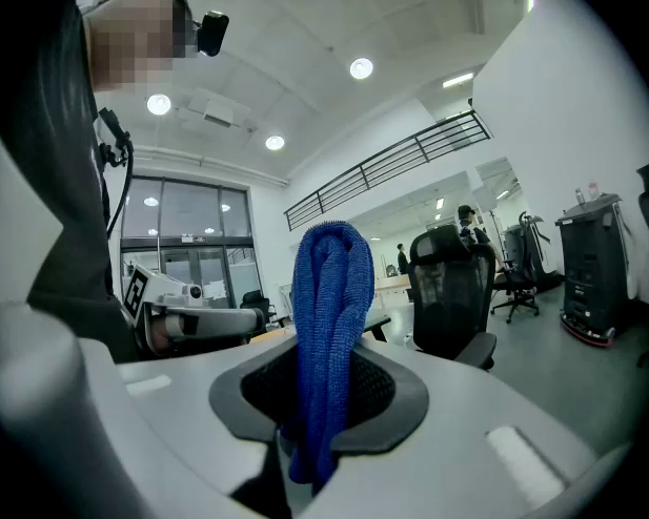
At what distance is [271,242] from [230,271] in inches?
60.06

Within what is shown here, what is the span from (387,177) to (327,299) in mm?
4130

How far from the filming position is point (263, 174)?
453.6 cm

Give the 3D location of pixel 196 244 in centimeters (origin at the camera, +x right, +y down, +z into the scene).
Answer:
(-318.6, -36.3, 329.3)

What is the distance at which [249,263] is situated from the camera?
4440mm

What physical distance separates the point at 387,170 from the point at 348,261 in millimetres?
4157

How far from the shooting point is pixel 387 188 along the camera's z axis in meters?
3.357

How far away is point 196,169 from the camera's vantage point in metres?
3.192

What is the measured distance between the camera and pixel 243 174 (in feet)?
13.961

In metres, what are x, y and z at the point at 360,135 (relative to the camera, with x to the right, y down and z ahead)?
(1.001, -3.454, 3.654)

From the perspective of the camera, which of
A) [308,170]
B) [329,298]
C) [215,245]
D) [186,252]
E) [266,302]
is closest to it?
[329,298]

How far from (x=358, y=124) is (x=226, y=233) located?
4816mm

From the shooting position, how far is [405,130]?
2.946 meters

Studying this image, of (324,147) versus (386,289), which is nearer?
(386,289)

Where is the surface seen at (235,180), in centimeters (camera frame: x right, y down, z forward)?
(-269.5, -238.5, 409.1)

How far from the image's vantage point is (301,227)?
5.053 metres

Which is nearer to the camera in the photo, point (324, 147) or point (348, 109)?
point (348, 109)

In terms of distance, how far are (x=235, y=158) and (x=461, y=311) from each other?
5.625 meters

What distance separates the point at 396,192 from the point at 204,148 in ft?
16.701

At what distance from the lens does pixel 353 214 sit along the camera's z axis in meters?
3.927

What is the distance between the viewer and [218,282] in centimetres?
359.3

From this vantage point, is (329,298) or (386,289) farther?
(386,289)

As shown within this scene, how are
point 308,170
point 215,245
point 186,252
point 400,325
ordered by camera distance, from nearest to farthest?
point 400,325
point 186,252
point 215,245
point 308,170
